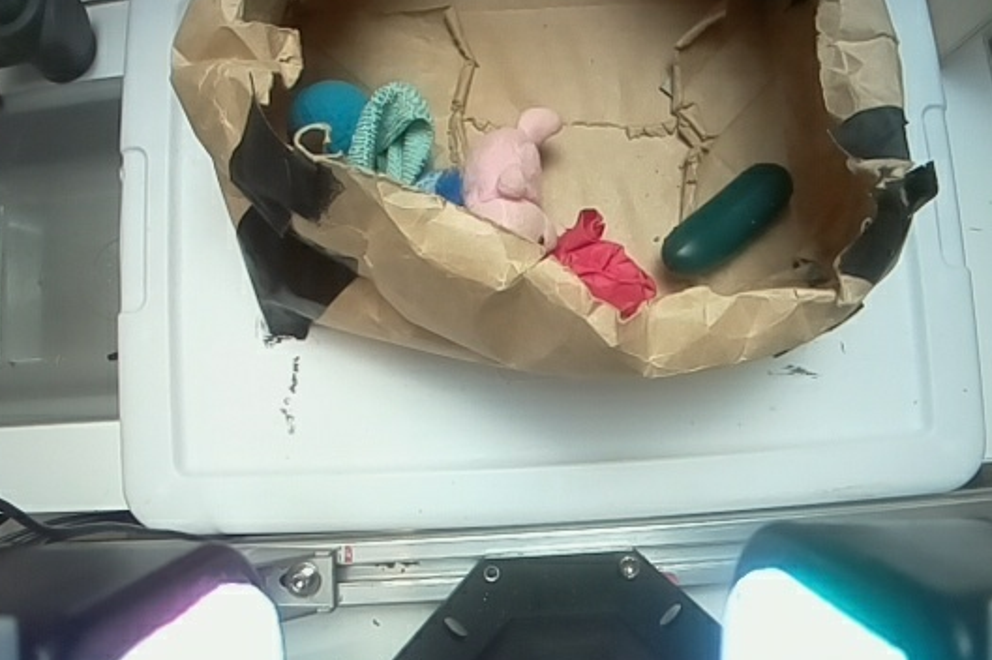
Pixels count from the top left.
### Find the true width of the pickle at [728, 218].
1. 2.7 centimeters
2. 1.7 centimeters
1. 2.7 centimeters

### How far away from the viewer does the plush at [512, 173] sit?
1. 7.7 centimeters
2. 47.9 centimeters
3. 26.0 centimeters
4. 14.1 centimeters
3. 26.0 centimeters

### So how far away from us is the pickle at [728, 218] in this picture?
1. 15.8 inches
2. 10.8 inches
2. 10.8 inches

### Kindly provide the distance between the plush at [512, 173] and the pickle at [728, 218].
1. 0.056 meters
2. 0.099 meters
2. 0.099 meters

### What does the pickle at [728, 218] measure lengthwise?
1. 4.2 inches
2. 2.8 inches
2. 2.8 inches

